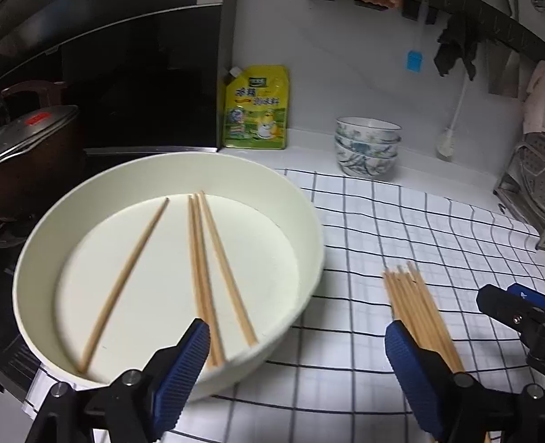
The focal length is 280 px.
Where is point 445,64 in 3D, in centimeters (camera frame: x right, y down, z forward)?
(29.3, -29.1, 35.9)

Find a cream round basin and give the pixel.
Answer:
[35, 246]

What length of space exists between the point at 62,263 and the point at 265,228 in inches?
9.60

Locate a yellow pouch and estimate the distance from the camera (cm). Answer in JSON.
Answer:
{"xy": [256, 106], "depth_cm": 52.5}

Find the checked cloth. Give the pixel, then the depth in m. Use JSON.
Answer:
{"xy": [389, 228], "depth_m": 0.367}

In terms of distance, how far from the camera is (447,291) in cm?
27.7

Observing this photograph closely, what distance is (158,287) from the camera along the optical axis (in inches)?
9.31

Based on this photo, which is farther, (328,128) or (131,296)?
(328,128)

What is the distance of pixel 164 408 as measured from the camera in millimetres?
63

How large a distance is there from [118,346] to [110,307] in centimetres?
4.3

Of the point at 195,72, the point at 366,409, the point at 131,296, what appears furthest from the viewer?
the point at 195,72

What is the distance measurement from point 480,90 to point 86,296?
0.749 meters

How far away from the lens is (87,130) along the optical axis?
1.740ft

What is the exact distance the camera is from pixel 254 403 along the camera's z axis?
178mm

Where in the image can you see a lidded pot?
(24, 147)

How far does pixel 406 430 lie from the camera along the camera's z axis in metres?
0.153

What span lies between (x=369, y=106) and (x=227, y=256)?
0.432 meters

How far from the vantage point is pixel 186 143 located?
0.533 m

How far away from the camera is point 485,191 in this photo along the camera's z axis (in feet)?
1.755

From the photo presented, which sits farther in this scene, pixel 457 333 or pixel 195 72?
pixel 195 72

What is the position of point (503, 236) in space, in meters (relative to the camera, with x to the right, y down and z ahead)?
(0.416, 0.015, 0.370)
